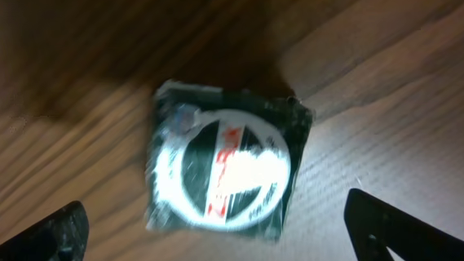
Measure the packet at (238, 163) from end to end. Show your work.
Real size ≈ 6.2 cm
Opposite edges: (149, 154), (298, 170)
Size in pixels = √((298 − 149)² + (170 − 154)²) = 150 px
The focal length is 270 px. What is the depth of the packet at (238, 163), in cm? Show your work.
Distance = focal length × real size / size in pixels = 270 × 6.2 / 150 = 11.2 cm
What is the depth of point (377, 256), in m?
0.081
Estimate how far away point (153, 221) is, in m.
0.118
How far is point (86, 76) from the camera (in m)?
0.121
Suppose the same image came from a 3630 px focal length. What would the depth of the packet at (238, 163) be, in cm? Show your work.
Distance = focal length × real size / size in pixels = 3630 × 6.2 / 150 = 150.0 cm
